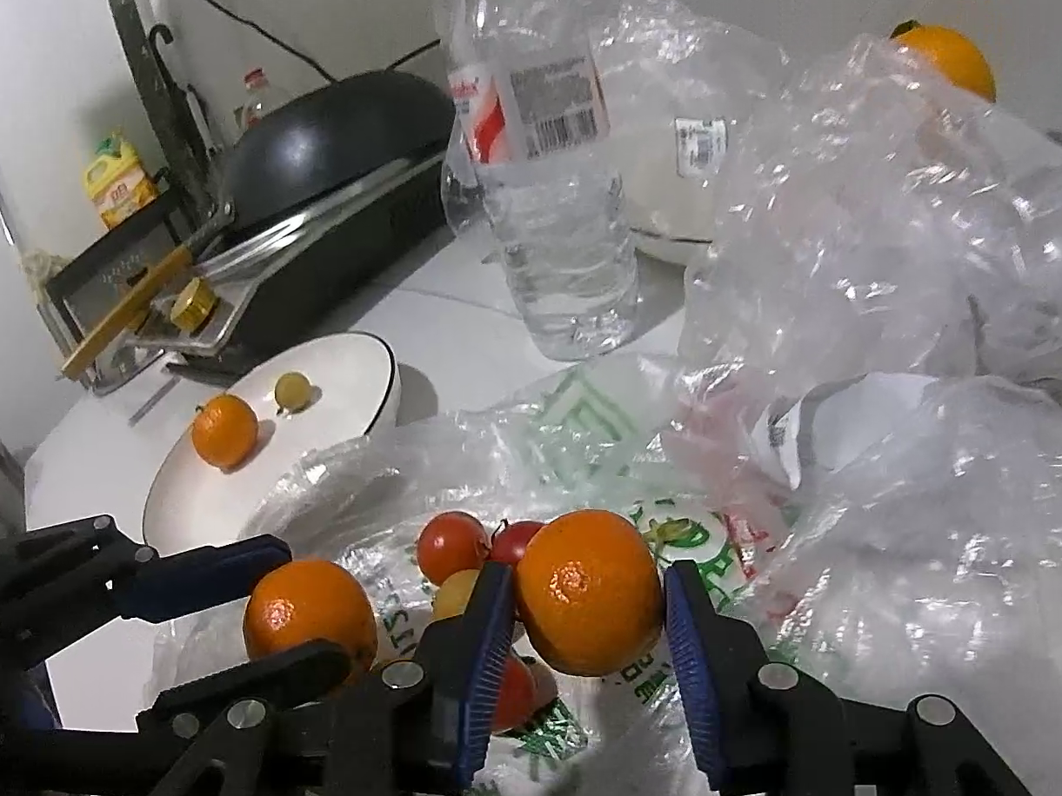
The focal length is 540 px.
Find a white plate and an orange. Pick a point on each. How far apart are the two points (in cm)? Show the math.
White plate: at (196, 507), depth: about 25.0 cm
Orange: at (587, 573), depth: about 11.2 cm
Gap in the image plane: about 23.0 cm
Depth gap = 25.0 - 11.2 = 13.8 cm
Total distance = sqrt(gap in the image plane^2 + depth gap^2) = sqrt(23.0^2 + 13.8^2) = 26.8 cm
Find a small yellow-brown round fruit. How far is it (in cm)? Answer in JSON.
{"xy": [292, 393], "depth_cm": 28.6}
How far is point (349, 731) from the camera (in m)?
0.06
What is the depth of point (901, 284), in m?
0.12
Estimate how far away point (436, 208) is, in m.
0.48
